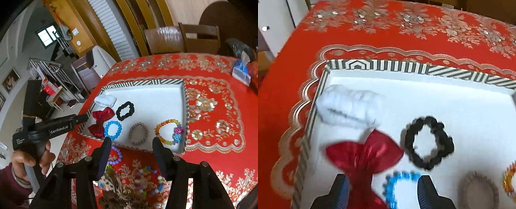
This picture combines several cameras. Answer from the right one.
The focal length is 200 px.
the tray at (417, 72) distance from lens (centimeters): 29.7
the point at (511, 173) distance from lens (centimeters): 22.5
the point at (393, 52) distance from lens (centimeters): 35.9
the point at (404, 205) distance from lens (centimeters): 19.7
